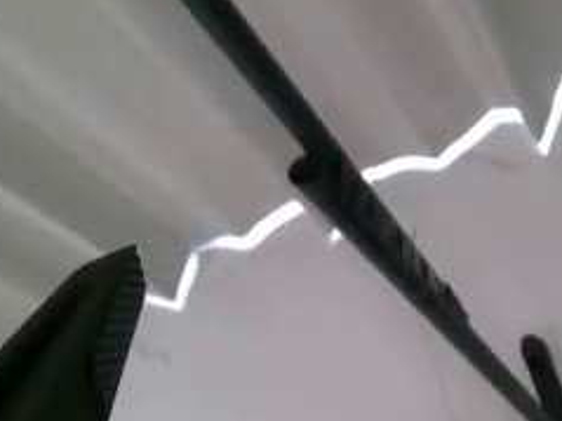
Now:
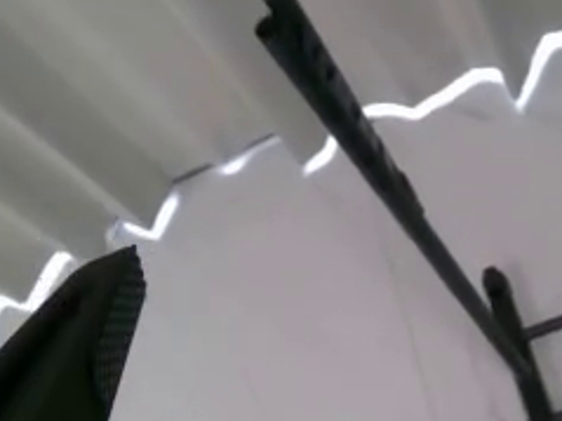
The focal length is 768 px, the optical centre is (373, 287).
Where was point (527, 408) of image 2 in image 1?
out of view
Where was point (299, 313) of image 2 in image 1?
[329, 385]
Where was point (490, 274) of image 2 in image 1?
[528, 342]
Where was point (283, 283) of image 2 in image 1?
[309, 352]
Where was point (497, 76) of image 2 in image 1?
[517, 117]
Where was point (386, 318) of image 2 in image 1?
[420, 389]
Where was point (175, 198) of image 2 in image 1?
[195, 266]
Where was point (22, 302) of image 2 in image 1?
hidden
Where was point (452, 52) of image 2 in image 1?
[469, 93]
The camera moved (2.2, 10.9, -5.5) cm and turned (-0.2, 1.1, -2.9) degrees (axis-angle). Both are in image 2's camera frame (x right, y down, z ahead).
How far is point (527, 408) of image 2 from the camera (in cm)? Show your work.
Match in image 1: out of view, so can't triangulate
Depth ≈ 108.4 cm
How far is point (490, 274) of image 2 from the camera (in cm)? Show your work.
Match in image 1: (528, 342)
Lens distortion: small
Corrected for the turn = (528, 342) rotated by (0.2, -1.1, 2.9) degrees = (510, 346)
Parallax in y = 346 − 274 = 72 px
Pixels from centre = 346 − 287 = 59 px
Depth = (focal length × move down − pixels from centre × move ahead) ÷ parallax = (768 × 10.9 − 59 × (-5.5)) ÷ 72 = (8371.2 − (-324.5)) ÷ 72 = 8695.7 ÷ 72 = 120.8 cm
